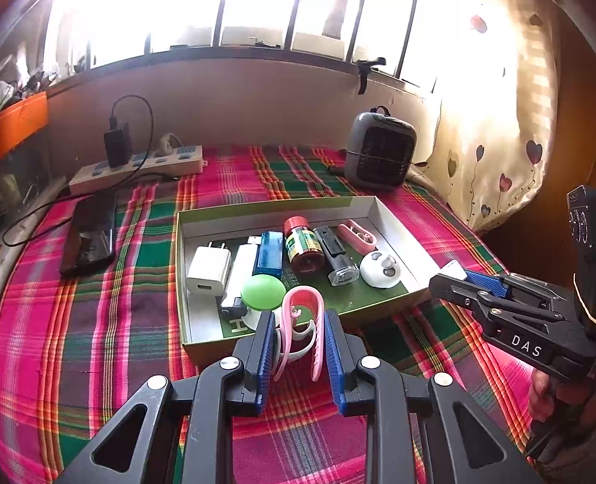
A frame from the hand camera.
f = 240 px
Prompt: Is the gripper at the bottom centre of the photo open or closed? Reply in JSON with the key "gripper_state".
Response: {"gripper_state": "open"}

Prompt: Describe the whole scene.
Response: A table covered with a bright plaid cloth stands by a barred window, with a shallow box of small items in the middle, including a white charger and a jar with a red lid. A gripper in the foreground is at a pink and white looped object, and a second gripper marked DAS is at the right with a person's hand near it. A power strip, a black phone and a dark boxy device are also on the table, and a curtain with heart shapes hangs on the right.

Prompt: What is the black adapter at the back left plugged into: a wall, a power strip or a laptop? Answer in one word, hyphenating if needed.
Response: Power-strip

Prompt: How far from the camera would you say the white charger at (208,270) is, in metres? Tell me briefly.
Response: It's about 0.189 metres away.

Prompt: Looking at this photo, what's the depth of the power strip at (140,165), in metres? Tell me briefly.
Response: It's 0.312 metres away.

Prompt: Judge whether the shallow green box at (273,207) lies more than 0.5 metres away from the camera. Reply YES or NO.
Response: NO

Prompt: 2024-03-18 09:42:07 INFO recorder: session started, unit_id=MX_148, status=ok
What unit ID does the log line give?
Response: MX_148

